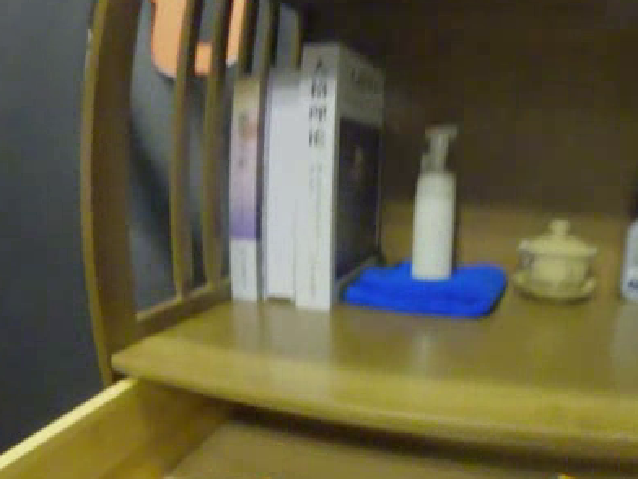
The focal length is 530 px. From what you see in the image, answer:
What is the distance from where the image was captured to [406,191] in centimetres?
61.2

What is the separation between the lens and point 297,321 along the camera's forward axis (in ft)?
1.450

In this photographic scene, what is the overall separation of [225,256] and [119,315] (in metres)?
0.167

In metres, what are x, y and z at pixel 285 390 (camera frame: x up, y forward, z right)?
(-0.103, 0.305, -0.023)

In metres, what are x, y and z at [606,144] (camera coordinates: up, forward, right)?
(0.130, 0.511, 0.311)

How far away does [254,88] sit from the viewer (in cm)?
47.8

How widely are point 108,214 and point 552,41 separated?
49.9 centimetres

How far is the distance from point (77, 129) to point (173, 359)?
1003 mm

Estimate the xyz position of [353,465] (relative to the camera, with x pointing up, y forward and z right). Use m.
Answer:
(-0.207, 0.387, 0.022)

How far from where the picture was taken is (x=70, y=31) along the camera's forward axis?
3.472ft

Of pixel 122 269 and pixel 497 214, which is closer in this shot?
pixel 122 269

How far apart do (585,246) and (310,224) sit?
27.8 centimetres

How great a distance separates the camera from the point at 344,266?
0.509m

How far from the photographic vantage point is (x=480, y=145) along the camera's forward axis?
570 mm

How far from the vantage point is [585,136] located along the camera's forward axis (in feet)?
1.706

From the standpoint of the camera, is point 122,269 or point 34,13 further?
point 34,13

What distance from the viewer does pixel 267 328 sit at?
0.423 metres

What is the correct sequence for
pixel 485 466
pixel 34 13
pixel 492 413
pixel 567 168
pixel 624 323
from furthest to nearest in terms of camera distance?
pixel 34 13 → pixel 567 168 → pixel 624 323 → pixel 485 466 → pixel 492 413

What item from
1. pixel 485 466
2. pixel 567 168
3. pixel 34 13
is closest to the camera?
pixel 485 466

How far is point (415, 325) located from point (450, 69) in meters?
0.348

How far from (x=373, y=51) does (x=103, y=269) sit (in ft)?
1.423

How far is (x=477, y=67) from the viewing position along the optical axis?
0.557 meters

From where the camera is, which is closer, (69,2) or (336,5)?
(336,5)
